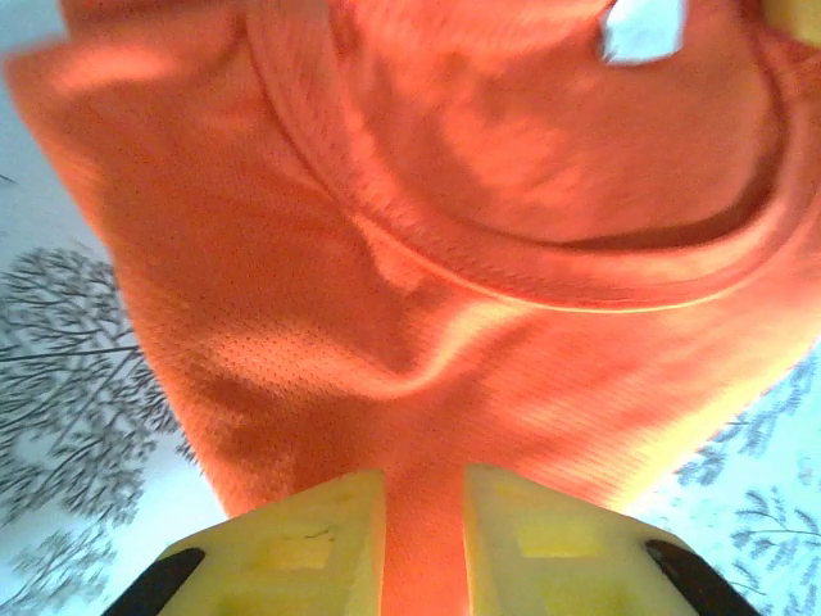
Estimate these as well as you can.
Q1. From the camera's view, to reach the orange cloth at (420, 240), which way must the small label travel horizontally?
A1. left

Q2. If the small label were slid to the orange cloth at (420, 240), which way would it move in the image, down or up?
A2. down

